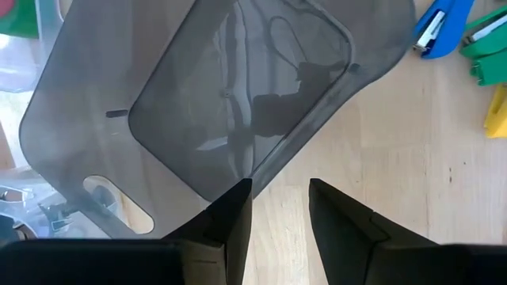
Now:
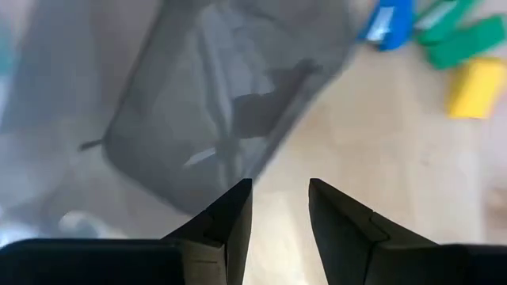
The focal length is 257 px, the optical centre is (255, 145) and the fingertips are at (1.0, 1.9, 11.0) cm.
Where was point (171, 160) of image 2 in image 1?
[186, 143]
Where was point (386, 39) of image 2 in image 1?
[430, 46]
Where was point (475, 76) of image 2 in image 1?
out of view
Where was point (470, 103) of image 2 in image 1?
out of view
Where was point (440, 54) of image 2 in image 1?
[485, 68]
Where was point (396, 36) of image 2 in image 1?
[443, 43]
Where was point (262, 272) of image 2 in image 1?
[270, 270]
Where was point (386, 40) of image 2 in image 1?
[429, 47]
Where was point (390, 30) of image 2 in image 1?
[433, 37]
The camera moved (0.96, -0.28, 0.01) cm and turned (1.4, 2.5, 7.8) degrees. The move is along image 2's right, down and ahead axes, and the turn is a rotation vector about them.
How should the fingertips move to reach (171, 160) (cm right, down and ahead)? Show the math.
In image 1: (186, 143)
Lens distortion: small, but the parallax is too slight for a reliable depth
Estimated depth ≈ 22.0 cm
Right of the camera = (x - centre x) · depth / focal length = (171 - 255) · 22.0 / 257 = -7.2 cm
Down from the camera = (y - centre y) · depth / focal length = (160 - 145) · 22.0 / 257 = 1.3 cm
From the fingertips = (right, down, depth) - fingertips = (-7.2, 1.3, 22.0) - (1.0, 1.9, 11.0) = (-8.2, -0.6, 11.0) cm
Between the fingers? no
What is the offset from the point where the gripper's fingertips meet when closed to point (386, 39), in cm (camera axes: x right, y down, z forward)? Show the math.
In image 1: (430, 46)
Lens distortion: small, but the parallax is too slight for a reliable depth
Estimated depth ≈ 16.2 cm
Right of the camera ≈ 8.4 cm
Down from the camera ≈ -6.8 cm
From the fingertips = (right, down, depth) - fingertips = (8.4, -6.8, 16.2) - (1.0, 1.9, 11.0) = (7.4, -8.7, 5.2) cm
Between the fingers? no
